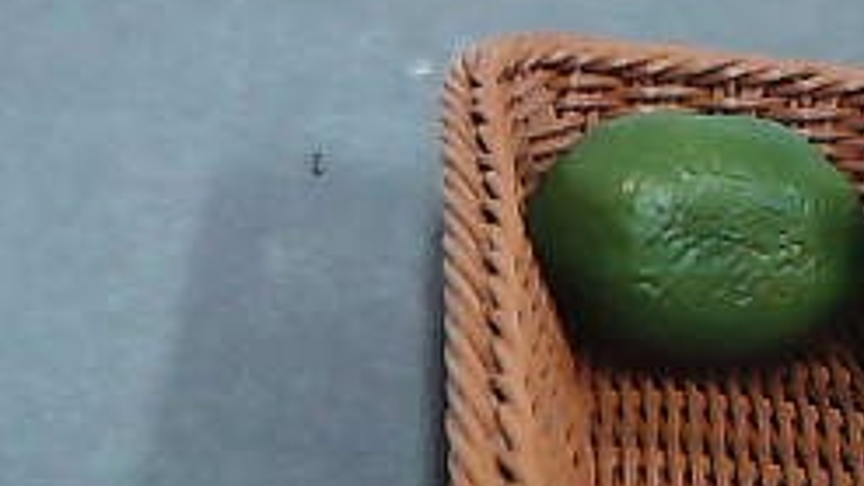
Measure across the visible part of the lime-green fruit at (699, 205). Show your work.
Real size ≈ 5.5 cm
Opposite edges: (699, 117), (699, 361)
Size in the image = 361 - 117 = 244 px
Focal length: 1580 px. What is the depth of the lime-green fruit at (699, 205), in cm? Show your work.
Depth = focal length * real size / size in the image = 1580 * 5.5 / 244 = 35.6 cm
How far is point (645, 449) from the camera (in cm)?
34.6
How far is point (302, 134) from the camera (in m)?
0.487
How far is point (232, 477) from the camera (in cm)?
33.9
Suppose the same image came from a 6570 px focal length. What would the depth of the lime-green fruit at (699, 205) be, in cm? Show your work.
Depth = focal length * real size / size in the image = 6570 * 5.5 / 244 = 148.1 cm
